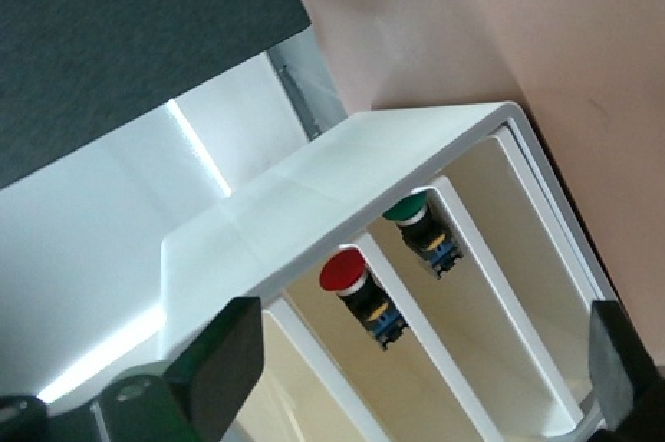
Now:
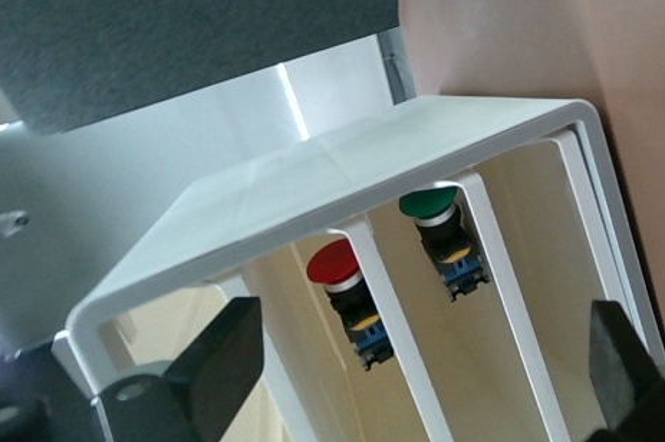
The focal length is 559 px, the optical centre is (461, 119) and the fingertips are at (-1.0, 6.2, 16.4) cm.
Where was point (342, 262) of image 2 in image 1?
[350, 269]
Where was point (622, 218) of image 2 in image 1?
[558, 190]
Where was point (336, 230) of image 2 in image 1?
[347, 244]
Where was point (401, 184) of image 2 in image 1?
[392, 196]
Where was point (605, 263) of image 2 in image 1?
[553, 228]
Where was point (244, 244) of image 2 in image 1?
[283, 272]
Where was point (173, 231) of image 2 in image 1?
[193, 280]
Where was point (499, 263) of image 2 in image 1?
[475, 242]
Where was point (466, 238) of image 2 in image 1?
[439, 227]
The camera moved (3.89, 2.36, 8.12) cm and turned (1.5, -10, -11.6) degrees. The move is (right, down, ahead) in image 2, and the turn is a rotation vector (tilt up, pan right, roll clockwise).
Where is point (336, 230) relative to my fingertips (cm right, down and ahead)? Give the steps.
Match in image 1: (347, 244)
Lens distortion: small
With the camera's turn undone = (347, 244) rotated by (-1.5, 10, 11.6) degrees = (421, 241)
Disparity in x = 421 - 336 = 85 px
Pixels from centre = 421 - 461 = -40 px
Depth = (focal length × move right - pixels from centre × move ahead) / disparity = (559 × 3.89 - (-40) × 8.12) / 85 = (2174.51 - (-324.8)) / 85 = 2499.31 / 85 = 29.4 cm
Right of the camera = (x - centre x) × depth / focal length = (336 - 461) × 29.4 / 559 = -6.6 cm
Down from the camera = (y - centre y) × depth / focal length = (230 - 119) × 29.4 / 559 = 5.8 cm
From the fingertips = (right, down, depth) - fingertips = (-6.6, 5.8, 29.4) - (-1.0, 6.2, 16.4) = (-5.6, -0.4, 13.0) cm
Would the fingertips close on that exact spot? no
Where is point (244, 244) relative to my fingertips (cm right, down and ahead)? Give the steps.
Match in image 1: (283, 272)
Lens distortion: small
With the camera's turn undone = (283, 272) rotated by (-1.5, 10, 11.6) degrees = (357, 253)
Disparity in x = 357 - 244 = 113 px
Pixels from centre = 357 - 461 = -104 px
Depth = (focal length × move right - pixels from centre × move ahead) / disparity = (559 × 3.89 - (-104) × 8.12) / 113 = (2174.51 - (-844.48)) / 113 = 3018.99 / 113 = 26.7 cm
Right of the camera = (x - centre x) × depth / focal length = (244 - 461) × 26.7 / 559 = -10.4 cm
Down from the camera = (y - centre y) × depth / focal length = (244 - 119) × 26.7 / 559 = 6.0 cm
From the fingertips = (right, down, depth) - fingertips = (-10.4, 6.0, 26.7) - (-1.0, 6.2, 16.4) = (-9.4, -0.2, 10.3) cm
Would the fingertips close on that exact spot? no
